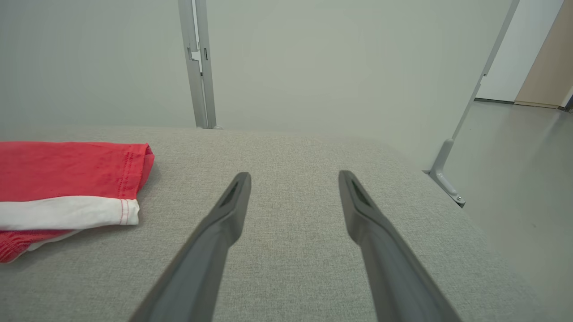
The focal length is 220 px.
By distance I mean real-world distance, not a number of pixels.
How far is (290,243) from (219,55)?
66.8 centimetres

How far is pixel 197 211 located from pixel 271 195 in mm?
95

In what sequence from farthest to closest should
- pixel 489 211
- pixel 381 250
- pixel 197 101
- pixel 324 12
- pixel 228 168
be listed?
pixel 489 211, pixel 197 101, pixel 324 12, pixel 228 168, pixel 381 250

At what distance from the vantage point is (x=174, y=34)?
0.658 meters

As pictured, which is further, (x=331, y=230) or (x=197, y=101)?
(x=197, y=101)

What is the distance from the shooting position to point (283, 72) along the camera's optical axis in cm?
74.0

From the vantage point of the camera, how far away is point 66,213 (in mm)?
205

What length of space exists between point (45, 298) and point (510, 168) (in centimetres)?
255.9

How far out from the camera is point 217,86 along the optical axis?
2.478ft

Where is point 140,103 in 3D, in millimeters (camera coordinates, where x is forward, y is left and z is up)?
(756, 500, 202)

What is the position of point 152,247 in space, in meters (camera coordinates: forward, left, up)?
(0.222, 0.134, -0.088)

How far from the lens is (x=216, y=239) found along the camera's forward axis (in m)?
0.072

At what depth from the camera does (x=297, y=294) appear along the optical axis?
0.651ft

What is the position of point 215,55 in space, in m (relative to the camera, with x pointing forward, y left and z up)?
(0.703, 0.222, 0.339)

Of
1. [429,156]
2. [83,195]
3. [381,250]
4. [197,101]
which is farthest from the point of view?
[429,156]

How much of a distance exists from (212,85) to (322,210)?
640mm

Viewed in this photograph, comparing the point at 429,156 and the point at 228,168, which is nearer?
the point at 228,168

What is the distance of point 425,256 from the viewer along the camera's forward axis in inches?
9.50

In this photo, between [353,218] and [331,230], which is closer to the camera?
[353,218]

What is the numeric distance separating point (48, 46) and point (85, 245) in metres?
0.820

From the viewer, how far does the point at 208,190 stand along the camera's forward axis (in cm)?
29.7

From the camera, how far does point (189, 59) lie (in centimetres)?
69.7

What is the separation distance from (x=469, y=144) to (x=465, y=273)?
8.084 feet
